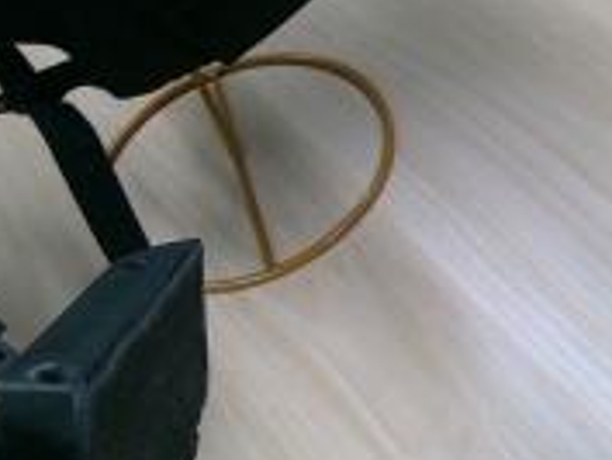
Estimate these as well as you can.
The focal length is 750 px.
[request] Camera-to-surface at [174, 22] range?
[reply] Roughly 0.221 m.
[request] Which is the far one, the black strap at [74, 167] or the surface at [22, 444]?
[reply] The black strap at [74, 167].
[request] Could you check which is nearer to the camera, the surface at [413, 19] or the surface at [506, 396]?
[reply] The surface at [506, 396].
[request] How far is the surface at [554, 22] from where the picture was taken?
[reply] Roughly 0.395 m.
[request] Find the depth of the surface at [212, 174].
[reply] Roughly 0.393 m.
